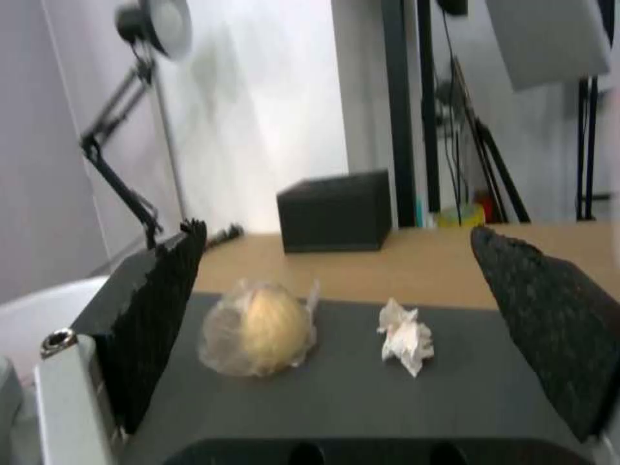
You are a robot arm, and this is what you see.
- Compute the depth of the surface at (x=573, y=104) in camera coordinates. In cm, please. Digits only.
= 224.9
- Compute the depth of the surface at (x=382, y=82) in camera coordinates. In cm, please. Digits only.
= 86.8
- Compute the depth of the surface at (x=483, y=63) in camera coordinates. In cm, please. Digits only.
= 245.9
- Compute the depth of the surface at (x=15, y=188) in camera coordinates. In cm, please. Digits only.
= 90.2
